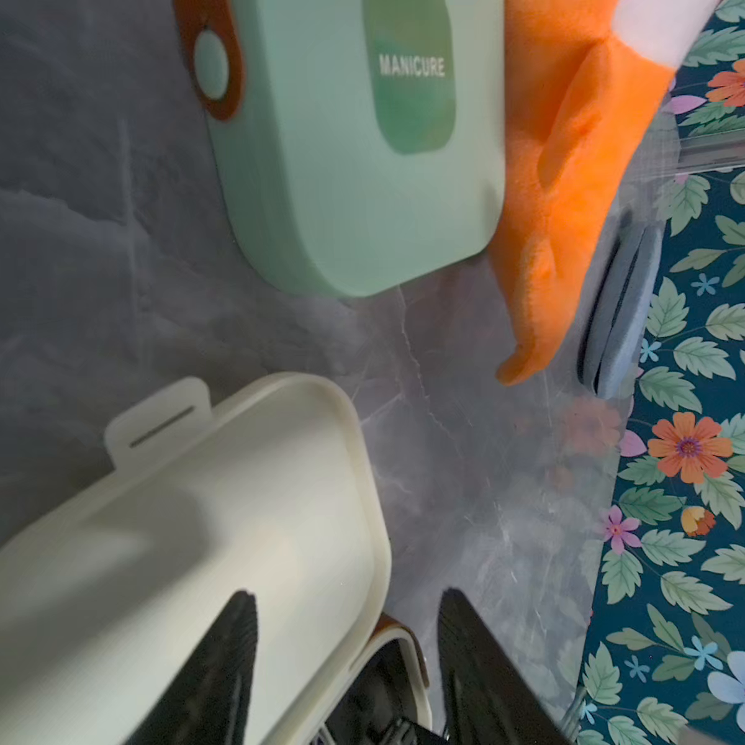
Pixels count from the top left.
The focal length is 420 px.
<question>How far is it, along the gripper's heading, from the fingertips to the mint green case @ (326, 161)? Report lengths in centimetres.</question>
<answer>4.7 centimeters</answer>
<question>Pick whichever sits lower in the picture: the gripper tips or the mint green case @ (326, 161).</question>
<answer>The gripper tips</answer>
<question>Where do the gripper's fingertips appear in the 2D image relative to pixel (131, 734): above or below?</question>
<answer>Above</answer>
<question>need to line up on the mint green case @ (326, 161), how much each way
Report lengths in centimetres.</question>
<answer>Left by 0.7 centimeters; up by 8.6 centimeters</answer>
